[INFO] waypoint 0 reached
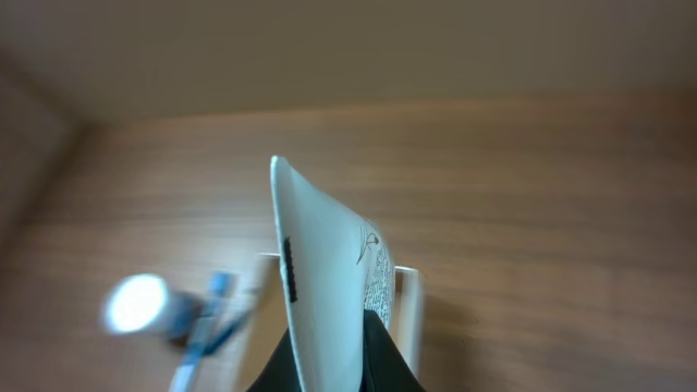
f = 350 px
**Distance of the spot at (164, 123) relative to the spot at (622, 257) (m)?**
0.853

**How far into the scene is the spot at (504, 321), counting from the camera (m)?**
0.421

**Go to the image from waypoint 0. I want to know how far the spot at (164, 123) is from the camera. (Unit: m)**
0.784

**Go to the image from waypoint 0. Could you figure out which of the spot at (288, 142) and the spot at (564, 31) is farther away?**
spot at (288, 142)

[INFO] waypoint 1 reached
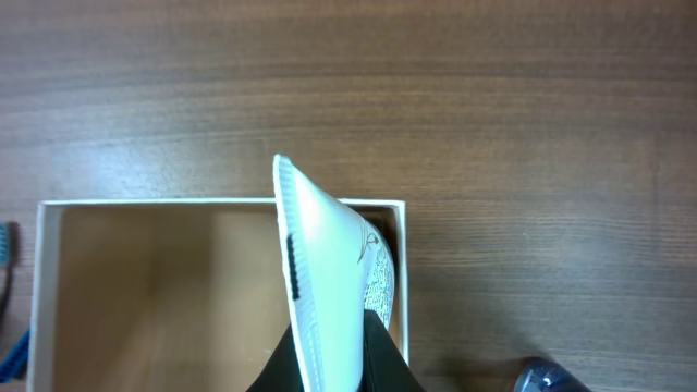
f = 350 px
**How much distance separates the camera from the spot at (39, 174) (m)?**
0.283

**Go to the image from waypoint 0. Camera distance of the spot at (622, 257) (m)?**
0.421

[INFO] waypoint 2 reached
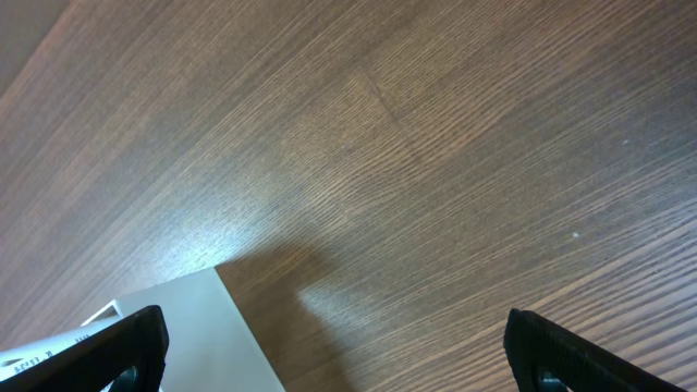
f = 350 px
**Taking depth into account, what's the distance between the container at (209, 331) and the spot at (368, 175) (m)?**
0.183

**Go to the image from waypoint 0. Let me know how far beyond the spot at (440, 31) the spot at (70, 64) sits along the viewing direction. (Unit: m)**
0.184

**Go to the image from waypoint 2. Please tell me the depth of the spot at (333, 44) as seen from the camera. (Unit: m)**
0.291

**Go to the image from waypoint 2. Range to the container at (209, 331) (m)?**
0.291

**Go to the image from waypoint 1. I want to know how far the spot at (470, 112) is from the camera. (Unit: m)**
0.285

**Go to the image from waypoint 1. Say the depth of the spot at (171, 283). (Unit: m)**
0.272

